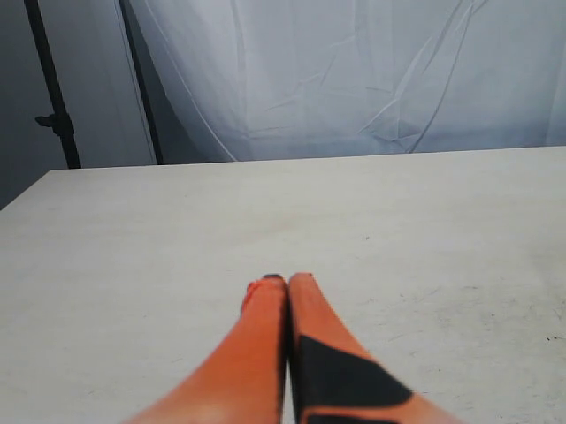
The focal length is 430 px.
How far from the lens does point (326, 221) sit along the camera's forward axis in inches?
20.03

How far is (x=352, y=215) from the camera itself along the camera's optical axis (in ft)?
1.71

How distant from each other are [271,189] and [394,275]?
225 mm

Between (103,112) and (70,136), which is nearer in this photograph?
(70,136)

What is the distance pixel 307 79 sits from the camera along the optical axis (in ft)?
2.22

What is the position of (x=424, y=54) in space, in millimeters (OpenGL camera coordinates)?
(215, 207, -657)

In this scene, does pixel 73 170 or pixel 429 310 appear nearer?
pixel 429 310

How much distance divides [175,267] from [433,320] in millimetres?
252

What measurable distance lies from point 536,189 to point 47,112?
81.9 cm

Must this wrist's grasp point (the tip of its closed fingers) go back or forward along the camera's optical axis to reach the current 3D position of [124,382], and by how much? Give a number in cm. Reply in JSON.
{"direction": "forward", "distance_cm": 20.9}

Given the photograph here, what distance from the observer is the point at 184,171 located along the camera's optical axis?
2.164 feet

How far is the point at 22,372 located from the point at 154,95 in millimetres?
559

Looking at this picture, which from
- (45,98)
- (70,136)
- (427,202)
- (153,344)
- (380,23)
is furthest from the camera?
(45,98)

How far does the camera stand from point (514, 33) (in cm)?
63.7

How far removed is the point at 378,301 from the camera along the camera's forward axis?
38.9 cm

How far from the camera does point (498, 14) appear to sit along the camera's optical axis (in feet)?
2.06

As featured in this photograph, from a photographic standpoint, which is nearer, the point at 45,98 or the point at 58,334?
the point at 58,334

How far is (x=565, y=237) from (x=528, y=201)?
75 millimetres

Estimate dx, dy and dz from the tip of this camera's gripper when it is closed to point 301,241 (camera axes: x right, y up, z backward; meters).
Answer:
(0.020, -0.022, -0.356)

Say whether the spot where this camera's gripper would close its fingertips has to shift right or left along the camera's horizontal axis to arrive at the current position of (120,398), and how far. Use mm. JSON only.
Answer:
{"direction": "left", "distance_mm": 118}

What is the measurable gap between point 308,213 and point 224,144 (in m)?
0.28

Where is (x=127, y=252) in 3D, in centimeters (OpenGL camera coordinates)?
(-16.8, -6.6, -47.9)

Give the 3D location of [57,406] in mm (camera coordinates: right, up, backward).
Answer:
(-161, -154, -315)

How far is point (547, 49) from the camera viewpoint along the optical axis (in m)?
0.64

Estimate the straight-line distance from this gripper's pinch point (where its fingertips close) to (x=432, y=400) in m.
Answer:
0.24

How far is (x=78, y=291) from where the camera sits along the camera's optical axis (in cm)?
42.5

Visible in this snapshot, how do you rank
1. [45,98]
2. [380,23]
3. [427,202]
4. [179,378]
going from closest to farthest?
1. [179,378]
2. [427,202]
3. [380,23]
4. [45,98]
